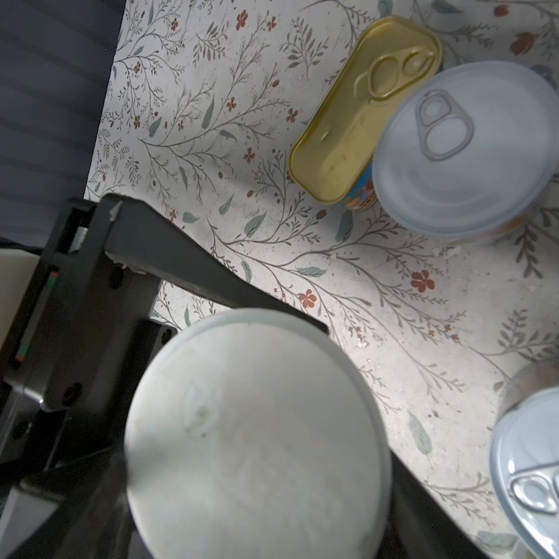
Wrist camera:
In the gripper's camera frame, the direction toward the gold tin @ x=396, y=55 is up.
The fingertips will meet the white-topped can @ x=468, y=152 after a gripper-frame move of 10.2 centimetres to the right, 6.8 centimetres up and 9.0 centimetres forward.
Horizontally, the gold tin is offset from the gripper to the right.
Counting only the direction the gripper points, the gold tin is ahead of the jaw tips by 14.6 centimetres.
